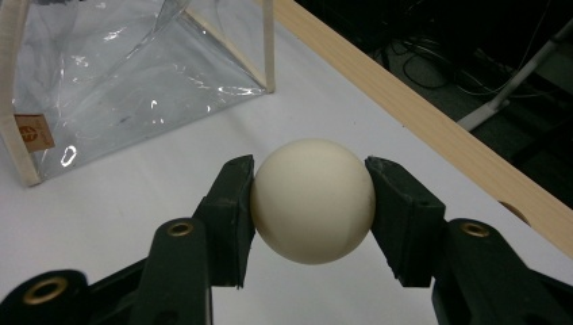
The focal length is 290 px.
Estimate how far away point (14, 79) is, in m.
0.199
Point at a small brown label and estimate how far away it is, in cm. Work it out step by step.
Location: (35, 133)
Opposite edges: (28, 114), (42, 149)
Size in pixels = sqrt((42 - 28)^2 + (149 - 114)^2) = 38 px
Actual size ≈ 3.0 cm
Distance from the camera = focal length * actual size / size in pixels = 290 * 3.0 / 38 = 22.9 cm
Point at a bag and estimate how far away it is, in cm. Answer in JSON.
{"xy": [127, 75], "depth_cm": 33.0}
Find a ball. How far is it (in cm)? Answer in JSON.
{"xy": [312, 201], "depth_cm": 6.9}
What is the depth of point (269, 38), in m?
0.297
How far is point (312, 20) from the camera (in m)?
0.500
